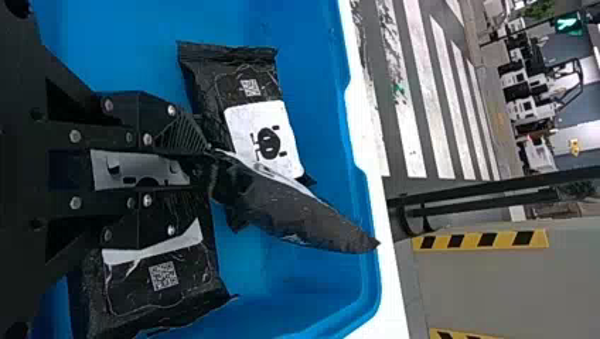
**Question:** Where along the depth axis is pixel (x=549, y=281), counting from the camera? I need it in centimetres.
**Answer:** 161.7cm

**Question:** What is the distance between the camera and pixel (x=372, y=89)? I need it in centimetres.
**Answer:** 222.3cm

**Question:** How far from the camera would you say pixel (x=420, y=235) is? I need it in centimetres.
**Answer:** 224.1cm

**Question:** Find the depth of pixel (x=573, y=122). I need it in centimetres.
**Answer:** 604.0cm

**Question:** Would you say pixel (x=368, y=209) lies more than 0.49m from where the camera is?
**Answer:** No

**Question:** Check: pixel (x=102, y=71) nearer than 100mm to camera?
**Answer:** No

